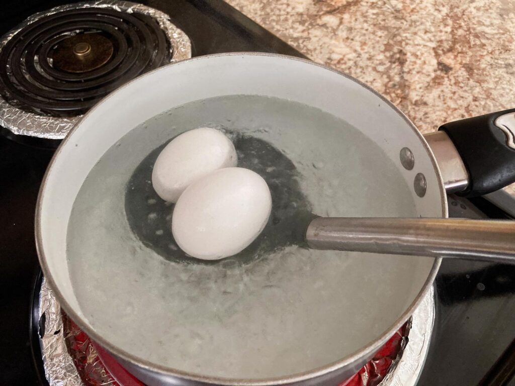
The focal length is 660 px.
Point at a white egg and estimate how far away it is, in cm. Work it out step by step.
Position in the image: (221, 213)
Endpoints: (177, 244), (265, 182)
Apparent span = sqrt((265 - 177)**2 + (244 - 182)**2) = 108 px
Actual span ~ 5.3 cm
Depth = focal length * actual span / apparent span = 660 * 5.3 / 108 = 32.4 cm
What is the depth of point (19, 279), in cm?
36.5
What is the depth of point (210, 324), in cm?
31.2
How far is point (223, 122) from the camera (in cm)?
38.1
